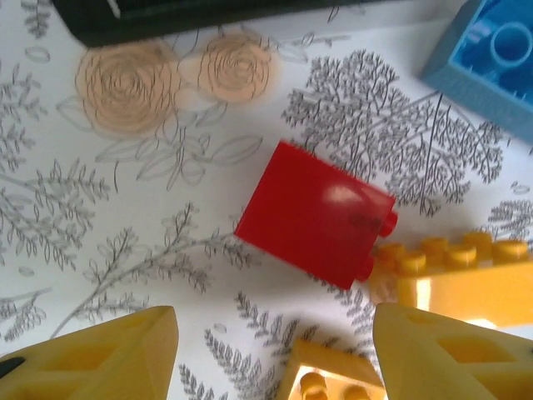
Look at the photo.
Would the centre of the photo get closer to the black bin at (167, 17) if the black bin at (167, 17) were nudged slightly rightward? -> yes
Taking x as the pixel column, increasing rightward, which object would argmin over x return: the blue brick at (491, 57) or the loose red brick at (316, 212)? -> the loose red brick
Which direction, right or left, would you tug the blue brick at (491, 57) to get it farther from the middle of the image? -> right
